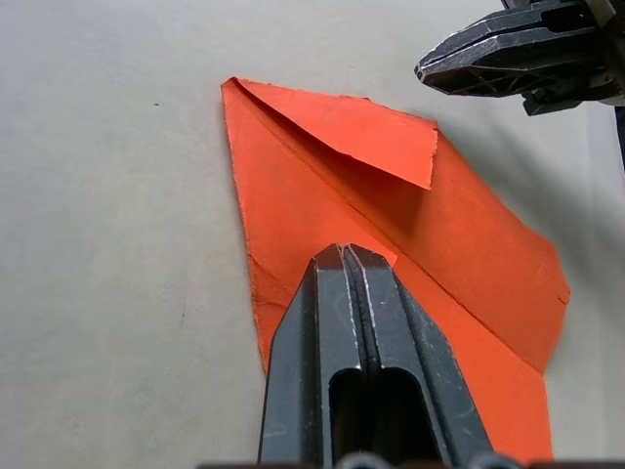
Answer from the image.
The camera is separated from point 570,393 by 14.6 centimeters.
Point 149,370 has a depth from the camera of 8.0 centimeters.
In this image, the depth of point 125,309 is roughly 8.3 centimeters.
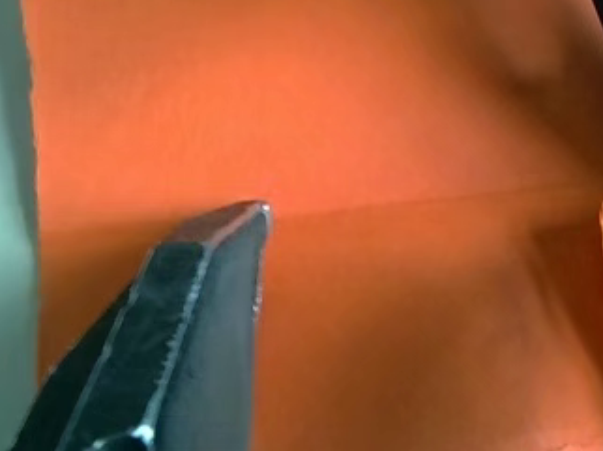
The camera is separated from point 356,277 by 10.4 centimeters.
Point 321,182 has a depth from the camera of 11.2 centimeters.
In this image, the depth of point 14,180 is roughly 10.6 centimeters.
